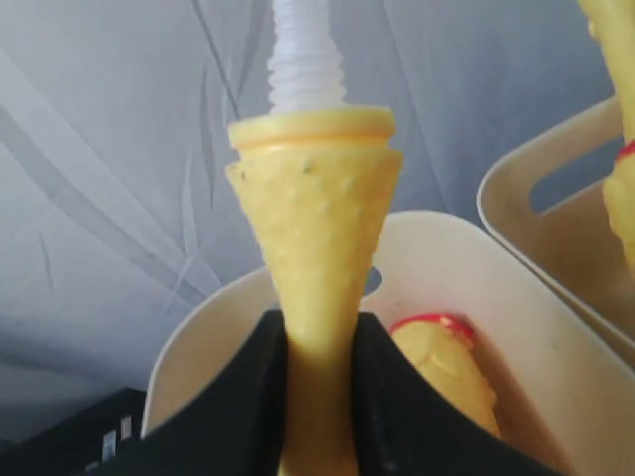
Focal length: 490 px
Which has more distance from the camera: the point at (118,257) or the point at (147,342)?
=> The point at (147,342).
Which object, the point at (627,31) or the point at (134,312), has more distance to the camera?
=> The point at (134,312).
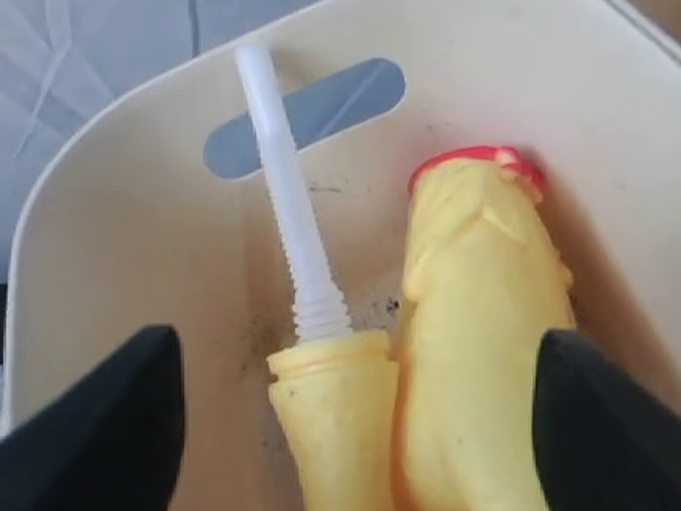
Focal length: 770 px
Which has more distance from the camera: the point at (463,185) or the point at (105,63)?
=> The point at (105,63).
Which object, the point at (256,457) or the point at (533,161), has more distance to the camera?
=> The point at (256,457).
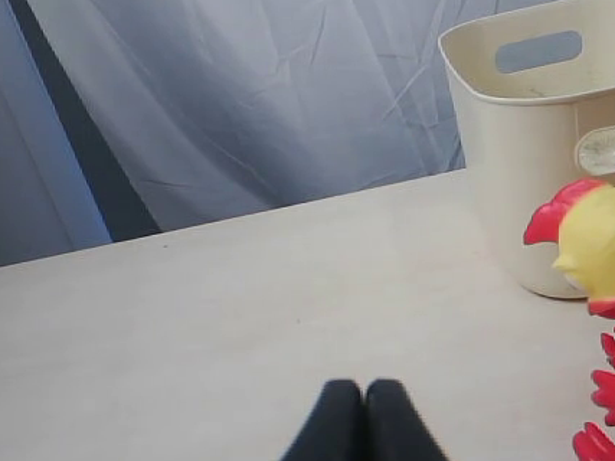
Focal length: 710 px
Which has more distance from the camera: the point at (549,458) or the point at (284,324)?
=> The point at (284,324).
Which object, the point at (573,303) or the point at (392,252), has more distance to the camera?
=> The point at (392,252).
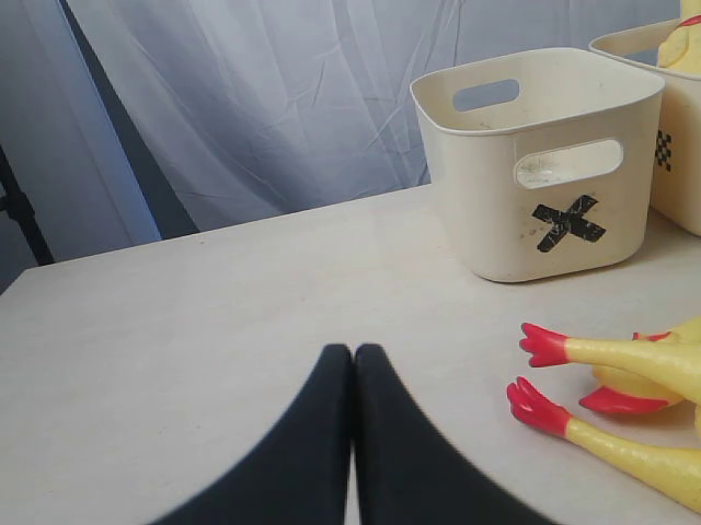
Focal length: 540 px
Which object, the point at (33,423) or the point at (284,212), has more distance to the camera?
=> The point at (284,212).
